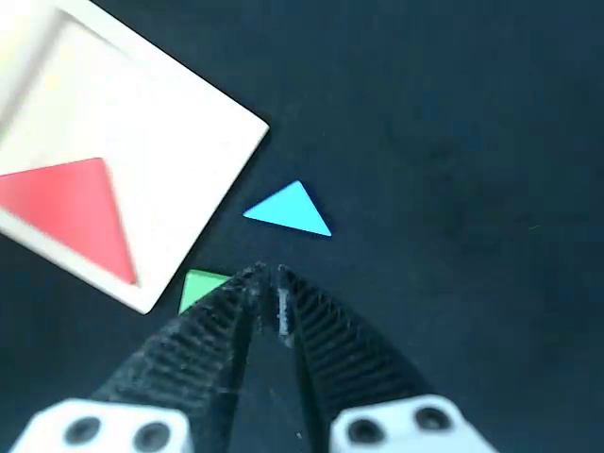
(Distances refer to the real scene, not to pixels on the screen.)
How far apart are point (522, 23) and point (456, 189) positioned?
0.310 ft

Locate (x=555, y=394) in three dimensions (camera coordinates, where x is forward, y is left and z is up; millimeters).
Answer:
(272, -156, -107)

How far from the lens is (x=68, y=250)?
229 mm

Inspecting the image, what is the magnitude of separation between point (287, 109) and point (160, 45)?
7.1cm

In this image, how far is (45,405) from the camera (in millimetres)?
247

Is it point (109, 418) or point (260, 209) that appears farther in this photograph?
point (260, 209)

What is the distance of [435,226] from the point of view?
244mm

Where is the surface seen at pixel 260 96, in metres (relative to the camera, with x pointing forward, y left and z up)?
(0.225, 0.027, 0.069)

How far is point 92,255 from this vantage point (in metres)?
0.229

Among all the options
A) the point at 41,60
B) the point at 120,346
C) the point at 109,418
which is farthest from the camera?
the point at 120,346

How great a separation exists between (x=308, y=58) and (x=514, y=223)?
150 mm

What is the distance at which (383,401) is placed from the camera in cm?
8.3

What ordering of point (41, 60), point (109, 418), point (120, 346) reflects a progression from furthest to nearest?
point (120, 346) > point (41, 60) > point (109, 418)

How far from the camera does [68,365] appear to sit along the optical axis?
243mm

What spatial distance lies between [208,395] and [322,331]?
0.031 meters

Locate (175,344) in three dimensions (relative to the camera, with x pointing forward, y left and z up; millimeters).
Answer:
(96, 31, -27)

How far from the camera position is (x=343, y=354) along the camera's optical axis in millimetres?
95

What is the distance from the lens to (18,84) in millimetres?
214

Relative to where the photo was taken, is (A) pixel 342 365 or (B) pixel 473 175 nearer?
(A) pixel 342 365

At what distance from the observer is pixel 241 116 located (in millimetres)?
224

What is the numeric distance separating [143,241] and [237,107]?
0.088m

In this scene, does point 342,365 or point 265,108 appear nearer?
point 342,365
